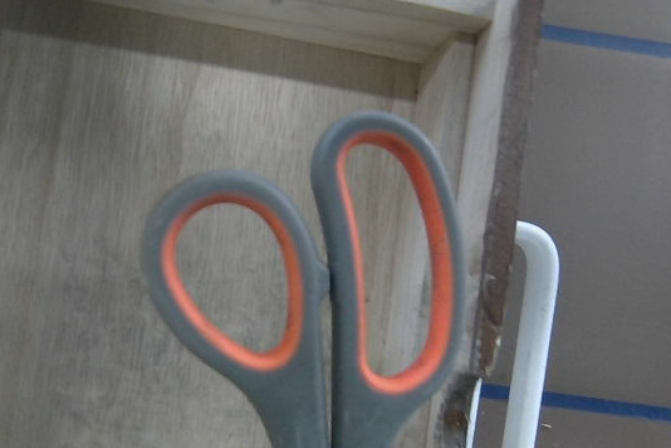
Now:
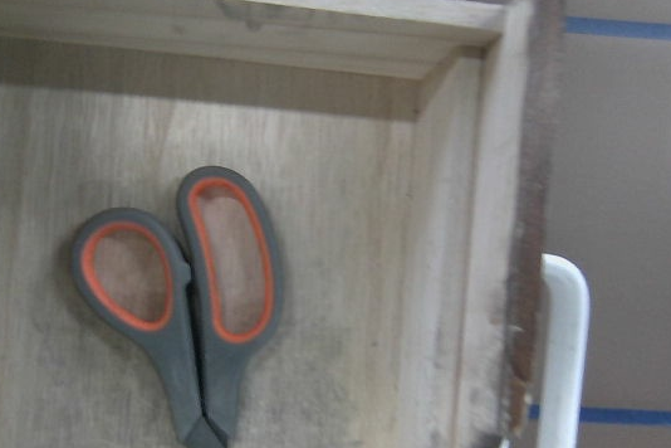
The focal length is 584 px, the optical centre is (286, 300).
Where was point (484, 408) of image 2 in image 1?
[460, 351]
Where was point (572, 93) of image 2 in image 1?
[564, 96]
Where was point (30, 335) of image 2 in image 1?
[58, 264]
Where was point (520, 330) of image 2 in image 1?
[494, 278]
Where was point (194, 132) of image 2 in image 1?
[217, 94]
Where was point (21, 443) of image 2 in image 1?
[42, 361]
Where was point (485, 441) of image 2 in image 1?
[460, 381]
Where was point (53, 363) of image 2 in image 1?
[76, 290]
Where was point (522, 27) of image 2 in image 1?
[507, 15]
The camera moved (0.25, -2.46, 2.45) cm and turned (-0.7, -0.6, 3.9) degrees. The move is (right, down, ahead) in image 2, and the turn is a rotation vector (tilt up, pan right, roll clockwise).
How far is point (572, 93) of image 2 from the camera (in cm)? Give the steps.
In image 1: (564, 96)
Lens distortion: small
Corrected for the turn = (564, 96) rotated by (0.7, 0.6, -3.9) degrees = (558, 68)
Disparity in y = 68 - 93 = -25 px
Pixels from centre = 68 - 300 = -232 px
Depth = (focal length * move down - pixels from centre * move ahead) / disparity = (584 * (-2.46) - (-232) * 2.45) / (-25) = (-1436.64 - (-568.4)) / (-25) = -868.24 / (-25) = 34.7 cm
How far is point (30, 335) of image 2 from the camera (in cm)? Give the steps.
In image 1: (58, 264)
Lens distortion: small
Corrected for the turn = (58, 264) rotated by (0.7, 0.6, -3.9) degrees = (63, 272)
Disparity in y = 272 - 335 = -63 px
Pixels from centre = 272 - 300 = -28 px
Depth = (focal length * move down - pixels from centre * move ahead) / disparity = (584 * (-2.46) - (-28) * 2.45) / (-63) = (-1436.64 - (-68.6)) / (-63) = -1368.04 / (-63) = 21.7 cm
